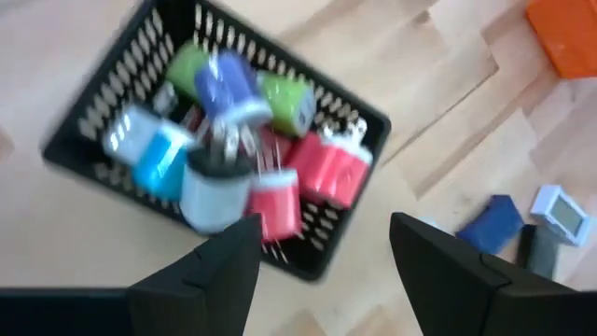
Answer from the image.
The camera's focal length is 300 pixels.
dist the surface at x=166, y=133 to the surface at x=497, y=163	0.293 m.
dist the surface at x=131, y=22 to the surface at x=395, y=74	0.199 m.
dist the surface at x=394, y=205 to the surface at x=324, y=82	0.128 m.
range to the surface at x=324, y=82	0.179 m.
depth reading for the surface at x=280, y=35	0.228 m.
